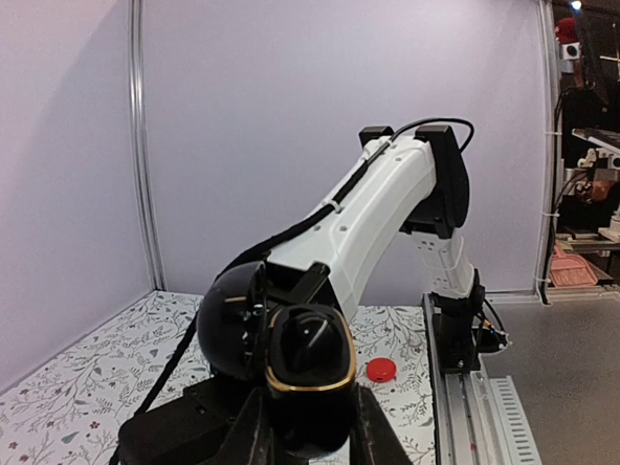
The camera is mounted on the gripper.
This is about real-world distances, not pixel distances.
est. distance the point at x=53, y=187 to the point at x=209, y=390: 0.67 metres
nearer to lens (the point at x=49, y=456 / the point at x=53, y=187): the point at x=49, y=456
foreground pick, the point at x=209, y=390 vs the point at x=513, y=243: the point at x=209, y=390
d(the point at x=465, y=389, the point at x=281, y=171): 0.60 metres
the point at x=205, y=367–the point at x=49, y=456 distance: 0.31 metres
